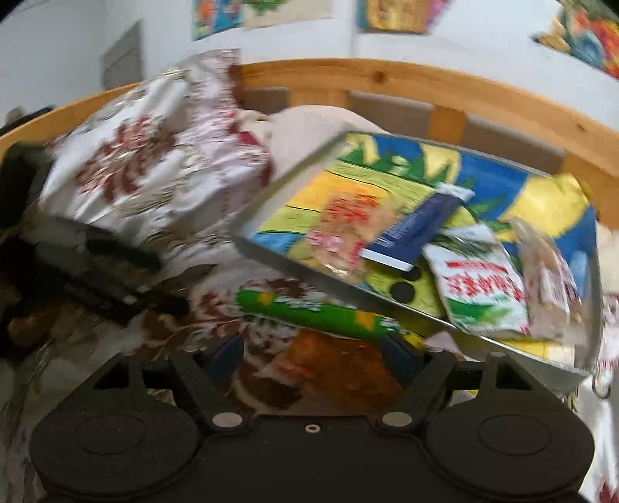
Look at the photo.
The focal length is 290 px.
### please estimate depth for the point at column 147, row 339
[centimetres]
~21.2 cm.

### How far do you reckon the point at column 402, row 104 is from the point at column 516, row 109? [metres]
~0.165 m.

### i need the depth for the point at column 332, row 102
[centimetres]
~41.5 cm.

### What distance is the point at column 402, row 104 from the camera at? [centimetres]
~35.4 cm.

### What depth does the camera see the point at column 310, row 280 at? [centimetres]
~24.7 cm.

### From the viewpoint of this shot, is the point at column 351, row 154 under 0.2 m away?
No.

